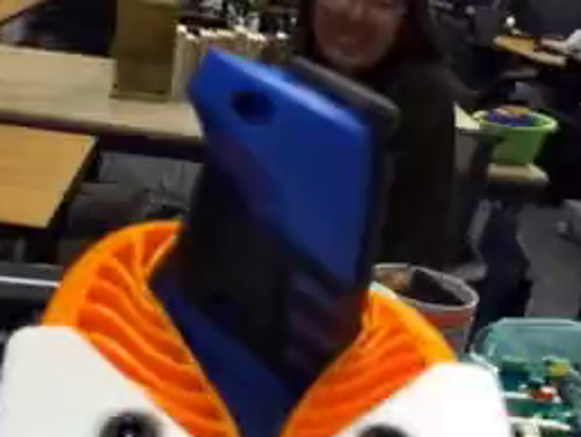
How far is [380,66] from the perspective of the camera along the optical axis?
1.453m

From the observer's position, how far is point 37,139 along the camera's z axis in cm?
187.0

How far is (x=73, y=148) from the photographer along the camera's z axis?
1.837 m

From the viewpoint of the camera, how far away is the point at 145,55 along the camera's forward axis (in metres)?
2.513

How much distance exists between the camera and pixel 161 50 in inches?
98.49

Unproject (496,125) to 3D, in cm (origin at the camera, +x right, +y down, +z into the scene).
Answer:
(60.3, -27.5, 248.9)

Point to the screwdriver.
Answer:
(283, 238)

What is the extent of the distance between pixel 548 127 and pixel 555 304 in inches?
48.97

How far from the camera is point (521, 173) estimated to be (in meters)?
2.569

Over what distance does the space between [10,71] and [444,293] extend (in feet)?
6.085

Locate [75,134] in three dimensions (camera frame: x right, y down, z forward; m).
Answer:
(-0.560, -0.218, 2.118)

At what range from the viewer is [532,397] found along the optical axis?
0.897 m

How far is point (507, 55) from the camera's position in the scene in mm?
5208
